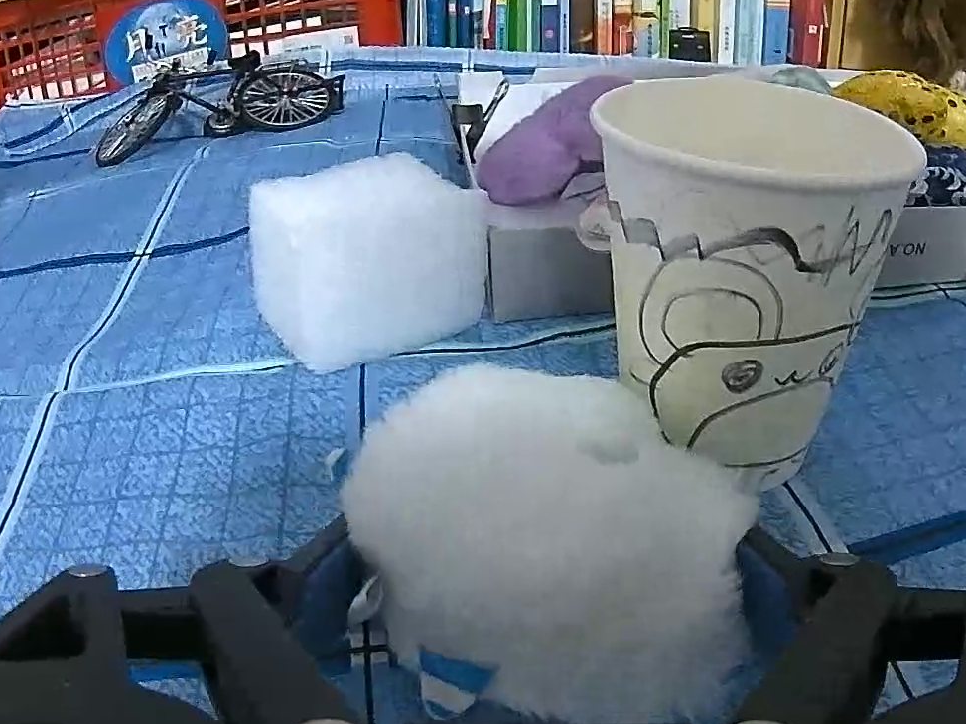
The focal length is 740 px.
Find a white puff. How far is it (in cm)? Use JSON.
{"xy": [547, 543], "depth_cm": 12.2}
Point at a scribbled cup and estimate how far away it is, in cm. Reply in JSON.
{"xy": [752, 274], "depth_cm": 14.5}
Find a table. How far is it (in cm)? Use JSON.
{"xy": [7, 435], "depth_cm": 19.3}
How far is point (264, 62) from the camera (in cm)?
50.2
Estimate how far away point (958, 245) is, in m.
0.261
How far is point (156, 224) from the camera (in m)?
0.321
